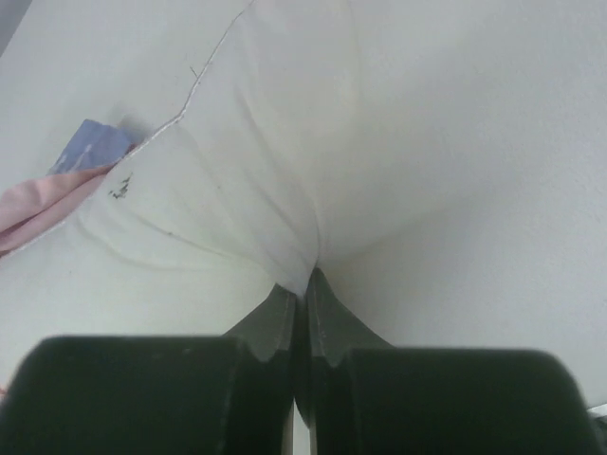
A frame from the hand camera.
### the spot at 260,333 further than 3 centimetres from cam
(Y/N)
Y

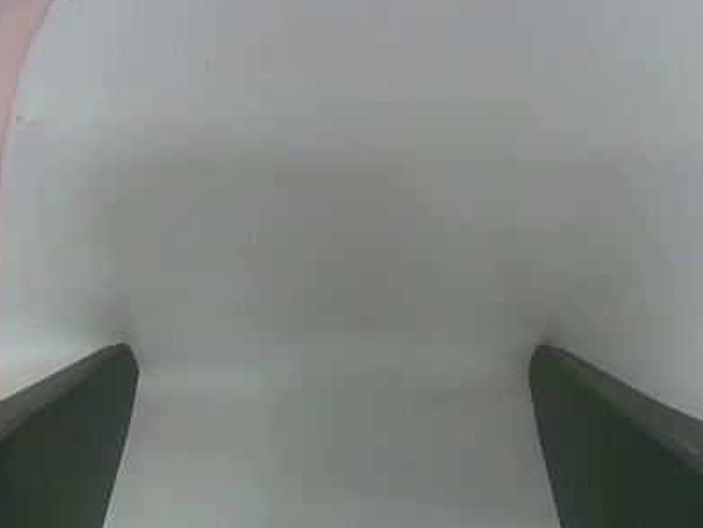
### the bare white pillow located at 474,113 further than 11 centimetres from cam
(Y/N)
Y

